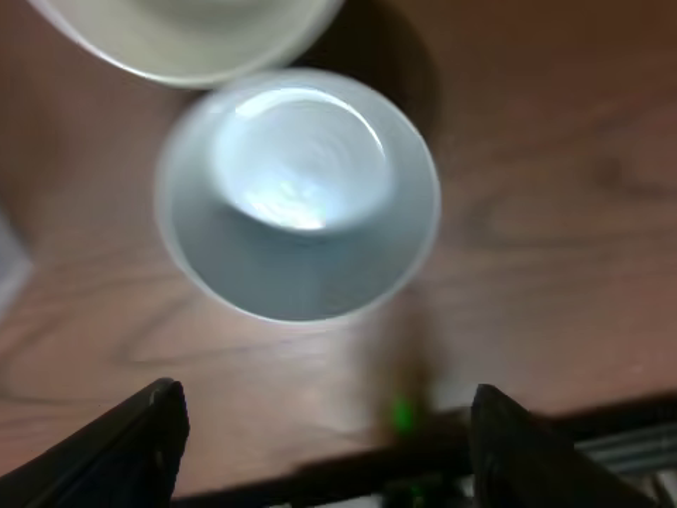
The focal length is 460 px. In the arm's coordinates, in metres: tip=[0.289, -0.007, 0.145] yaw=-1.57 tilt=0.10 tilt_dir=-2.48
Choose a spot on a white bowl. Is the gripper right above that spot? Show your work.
White bowl: at (295, 133)
Where the gripper would land: (305, 170)
Gap right in the image ≈ -0.005 m
Gap up in the image ≈ 0.019 m
Image right, in the arm's axes = (cos(yaw), sin(yaw)) = (cos(-1.57), sin(-1.57)) = (0.001, -1.000)
Image up, in the arm's axes = (-sin(yaw), cos(yaw)) = (1.000, 0.001)
Move = gap right × image right + gap up × image up = -0.005 × (0.001, -1.000) + 0.019 × (1.000, 0.001) = (0.019, 0.005) m
Goal = tip + move = (0.289, -0.007) + (0.019, 0.005) = (0.308, -0.002) m
Distance to move = √(0.019² + 0.005²) = 0.01965 m
Lined up (within 0.02 m)? 0.01965 < 0.02, so yes
